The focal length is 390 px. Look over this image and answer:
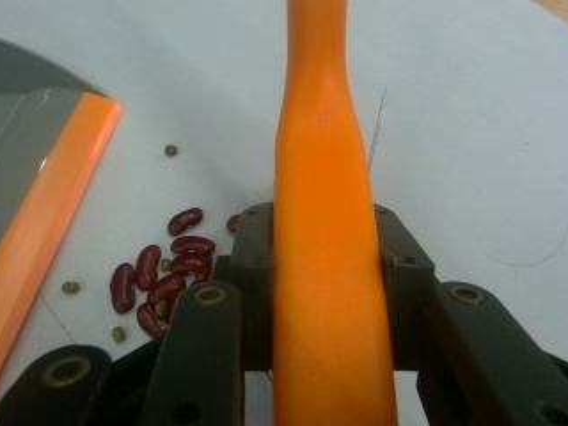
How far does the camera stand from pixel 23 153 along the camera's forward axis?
0.160m

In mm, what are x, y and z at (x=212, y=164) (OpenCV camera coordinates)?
(-31, -21, 165)

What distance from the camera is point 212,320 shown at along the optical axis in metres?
0.064

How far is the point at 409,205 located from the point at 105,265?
0.408ft

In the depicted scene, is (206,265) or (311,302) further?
(206,265)

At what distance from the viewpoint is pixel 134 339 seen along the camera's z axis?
0.133 metres

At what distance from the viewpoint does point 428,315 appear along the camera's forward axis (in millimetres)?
73

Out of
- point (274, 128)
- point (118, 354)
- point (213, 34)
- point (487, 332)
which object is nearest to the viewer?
point (487, 332)

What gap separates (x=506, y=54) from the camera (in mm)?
211

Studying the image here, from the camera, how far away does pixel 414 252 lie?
8.1 cm

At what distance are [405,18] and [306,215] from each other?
18.1cm

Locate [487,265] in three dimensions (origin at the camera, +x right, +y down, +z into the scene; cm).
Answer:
(8.3, 2.1, 15.7)

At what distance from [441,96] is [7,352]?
21.2 centimetres

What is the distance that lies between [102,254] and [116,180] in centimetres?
3.2

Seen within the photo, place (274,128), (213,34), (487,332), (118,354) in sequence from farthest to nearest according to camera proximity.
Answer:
(213,34)
(274,128)
(118,354)
(487,332)

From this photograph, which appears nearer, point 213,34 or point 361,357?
point 361,357

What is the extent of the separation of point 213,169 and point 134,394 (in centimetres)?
11.2

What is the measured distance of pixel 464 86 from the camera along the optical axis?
0.198 m

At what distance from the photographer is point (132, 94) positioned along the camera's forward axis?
17.7 cm

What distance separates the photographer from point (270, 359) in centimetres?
7.8

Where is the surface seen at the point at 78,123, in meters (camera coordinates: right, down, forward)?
(-0.088, -0.038, 0.164)

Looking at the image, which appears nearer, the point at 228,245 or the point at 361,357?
the point at 361,357

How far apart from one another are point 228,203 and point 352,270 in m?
0.088
